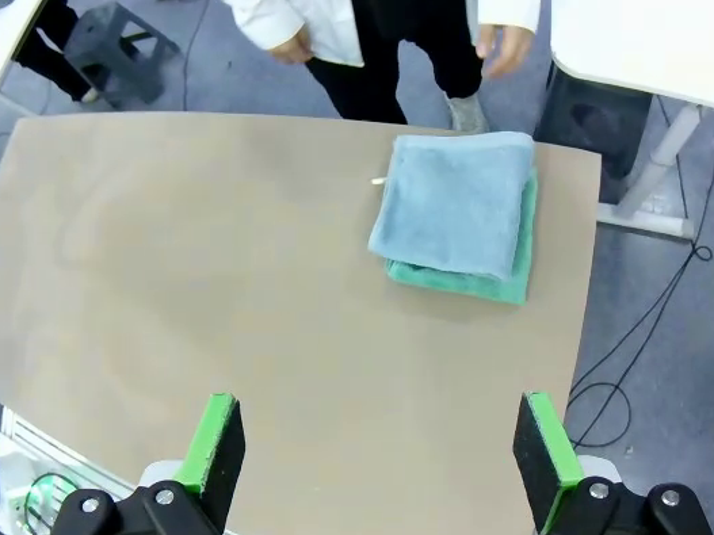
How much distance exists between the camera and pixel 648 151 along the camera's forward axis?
1420 mm

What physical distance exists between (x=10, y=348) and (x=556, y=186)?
3.221 ft

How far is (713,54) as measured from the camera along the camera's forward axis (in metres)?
0.565

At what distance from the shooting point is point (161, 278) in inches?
27.82

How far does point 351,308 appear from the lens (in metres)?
0.620

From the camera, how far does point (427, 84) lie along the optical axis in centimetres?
166.7

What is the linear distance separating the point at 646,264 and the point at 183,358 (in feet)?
4.361

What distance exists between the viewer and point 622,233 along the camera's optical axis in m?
1.375

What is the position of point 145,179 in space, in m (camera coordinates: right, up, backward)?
(-0.353, 0.148, -0.761)

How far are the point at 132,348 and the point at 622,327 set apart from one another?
130.1 cm

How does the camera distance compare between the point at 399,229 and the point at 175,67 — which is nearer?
the point at 399,229

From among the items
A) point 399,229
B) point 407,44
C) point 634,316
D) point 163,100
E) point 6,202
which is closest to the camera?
point 399,229

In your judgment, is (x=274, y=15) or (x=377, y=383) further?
(x=274, y=15)

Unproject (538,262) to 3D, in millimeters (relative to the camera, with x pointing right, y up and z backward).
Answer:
(221, 7, -571)

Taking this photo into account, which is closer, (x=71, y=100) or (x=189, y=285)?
(x=189, y=285)

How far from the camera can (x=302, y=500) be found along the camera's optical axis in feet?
1.897

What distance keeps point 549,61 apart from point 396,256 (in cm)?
139.6

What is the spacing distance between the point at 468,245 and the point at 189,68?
1906 millimetres

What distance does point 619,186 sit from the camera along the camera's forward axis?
1402 millimetres

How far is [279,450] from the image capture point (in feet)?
1.972

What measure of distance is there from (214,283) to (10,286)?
508 mm

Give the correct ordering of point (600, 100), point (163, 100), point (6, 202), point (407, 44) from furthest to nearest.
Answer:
1. point (163, 100)
2. point (407, 44)
3. point (600, 100)
4. point (6, 202)

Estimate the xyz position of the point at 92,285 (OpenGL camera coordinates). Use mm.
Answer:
(-444, -27, -743)
